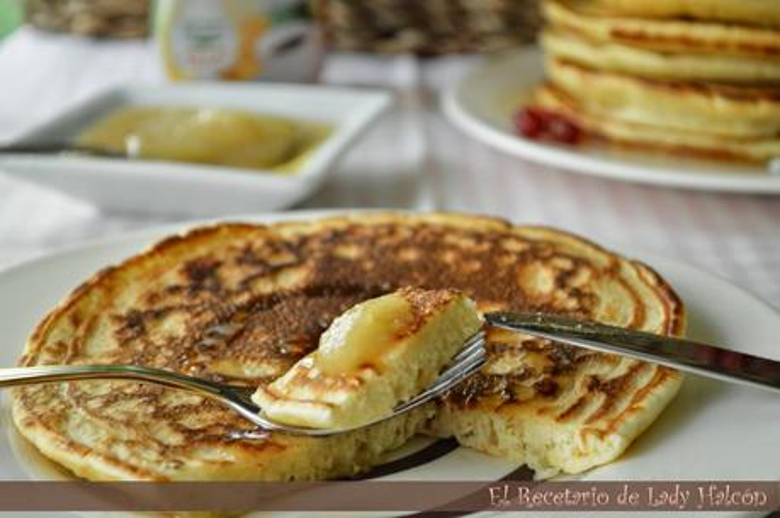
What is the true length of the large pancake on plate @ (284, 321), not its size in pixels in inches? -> 5.7
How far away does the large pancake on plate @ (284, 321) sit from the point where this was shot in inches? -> 16.2
